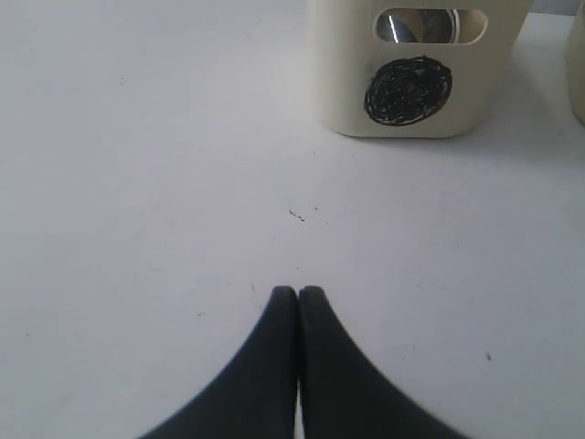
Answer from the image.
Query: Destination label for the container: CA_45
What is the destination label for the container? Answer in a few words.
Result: CA_45
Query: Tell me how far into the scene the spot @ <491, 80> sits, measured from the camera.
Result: About 0.354 m
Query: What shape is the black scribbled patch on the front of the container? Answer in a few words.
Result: Roughly oval
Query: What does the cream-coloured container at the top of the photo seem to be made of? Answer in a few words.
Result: Smooth plastic
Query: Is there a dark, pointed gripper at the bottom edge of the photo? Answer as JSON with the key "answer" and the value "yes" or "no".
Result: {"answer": "yes"}
